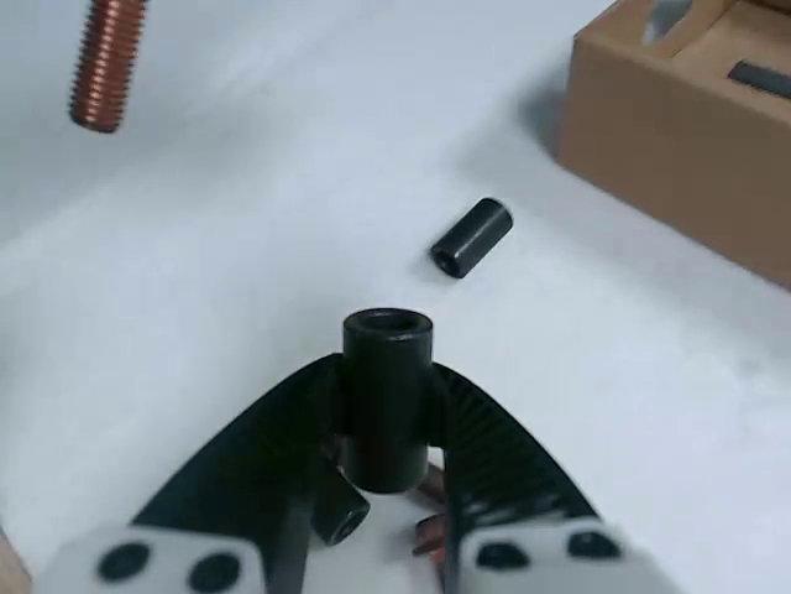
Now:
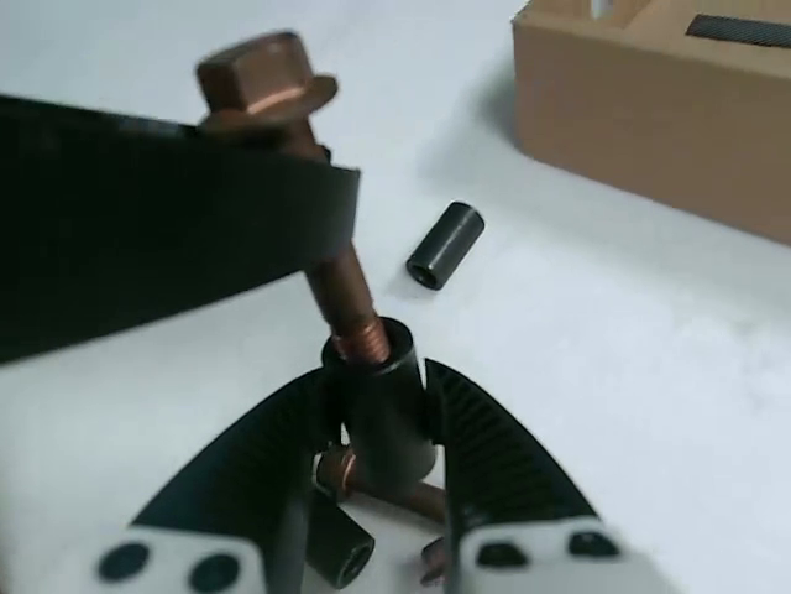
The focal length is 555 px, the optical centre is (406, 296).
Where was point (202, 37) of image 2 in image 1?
out of view
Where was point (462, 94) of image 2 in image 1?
[502, 96]
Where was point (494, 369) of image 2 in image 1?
[504, 363]
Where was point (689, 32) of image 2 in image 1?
[730, 76]
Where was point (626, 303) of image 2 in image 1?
[636, 321]
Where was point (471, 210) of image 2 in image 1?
[501, 208]
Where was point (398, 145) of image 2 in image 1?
[434, 134]
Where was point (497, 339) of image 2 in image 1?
[509, 336]
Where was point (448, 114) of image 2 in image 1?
[486, 112]
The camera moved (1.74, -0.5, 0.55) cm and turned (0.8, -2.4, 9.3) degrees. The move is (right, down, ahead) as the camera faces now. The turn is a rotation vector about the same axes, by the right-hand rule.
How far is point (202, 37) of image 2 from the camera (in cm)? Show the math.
Same point in image 1: out of view, so can't triangulate
Estimated depth ~ 41.1 cm
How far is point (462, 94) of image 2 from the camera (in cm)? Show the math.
Same point in image 1: (502, 96)
Lens distortion: small
Without the rotation = (502, 96) rotated by (-0.8, 2.4, -9.3) degrees = (492, 89)
Parallax in x = 492 - 462 = 30 px
Pixels from centre = 492 - 406 = 86 px
Depth = (focal length * move right - pixels from centre * move ahead) / parallax = (555 * 1.74 - 86 * 0.55) / 30 = (965.7 - 47.3) / 30 = 918.4 / 30 = 30.6 cm
